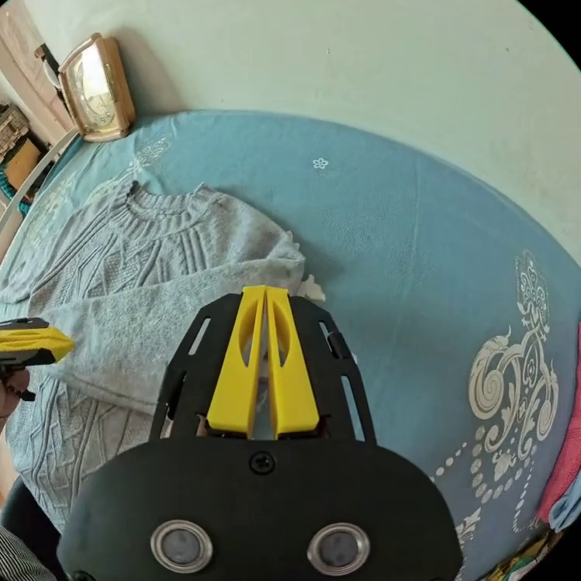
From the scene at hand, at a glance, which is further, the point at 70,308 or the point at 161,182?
the point at 161,182

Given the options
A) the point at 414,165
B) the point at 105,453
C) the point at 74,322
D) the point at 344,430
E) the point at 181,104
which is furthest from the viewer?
the point at 181,104

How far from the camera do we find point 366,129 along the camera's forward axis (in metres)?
0.326

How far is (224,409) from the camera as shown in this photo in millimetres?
59

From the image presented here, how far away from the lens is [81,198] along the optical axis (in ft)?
1.157

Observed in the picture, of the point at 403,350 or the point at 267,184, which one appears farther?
the point at 267,184

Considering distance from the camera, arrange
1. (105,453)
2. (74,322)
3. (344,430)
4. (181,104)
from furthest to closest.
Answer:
(181,104), (74,322), (105,453), (344,430)

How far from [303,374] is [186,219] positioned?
0.275 m

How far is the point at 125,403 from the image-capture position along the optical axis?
0.623ft

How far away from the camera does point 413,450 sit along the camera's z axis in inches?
6.76

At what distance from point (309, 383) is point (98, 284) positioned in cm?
33.9

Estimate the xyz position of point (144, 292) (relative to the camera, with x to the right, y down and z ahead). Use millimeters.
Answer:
(-181, 2, 230)

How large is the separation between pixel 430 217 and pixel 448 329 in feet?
0.487

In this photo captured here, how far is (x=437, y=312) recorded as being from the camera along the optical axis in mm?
218

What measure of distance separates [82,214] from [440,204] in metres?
0.667

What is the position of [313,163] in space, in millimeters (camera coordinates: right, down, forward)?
(39, -192, 297)

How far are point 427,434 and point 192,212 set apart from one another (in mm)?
394

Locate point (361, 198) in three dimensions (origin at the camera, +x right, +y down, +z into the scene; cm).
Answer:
(9.7, -12.3, 27.1)

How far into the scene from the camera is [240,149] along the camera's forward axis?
325 millimetres

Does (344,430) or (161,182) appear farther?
(161,182)

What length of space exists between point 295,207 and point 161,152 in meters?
0.345

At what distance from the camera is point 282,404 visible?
63 millimetres

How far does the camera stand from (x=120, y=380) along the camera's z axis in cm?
19.8
